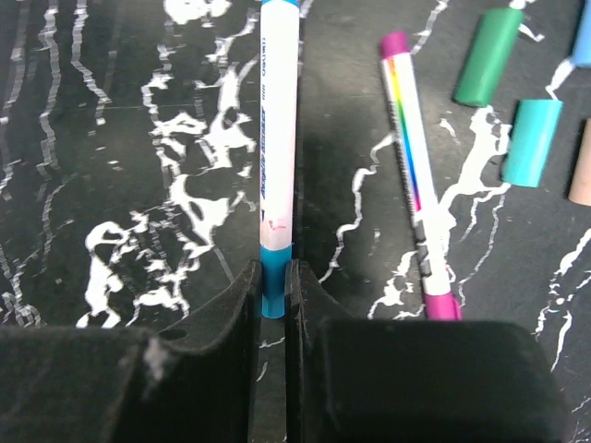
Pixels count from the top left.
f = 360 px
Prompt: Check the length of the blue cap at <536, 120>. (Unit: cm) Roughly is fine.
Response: 3cm

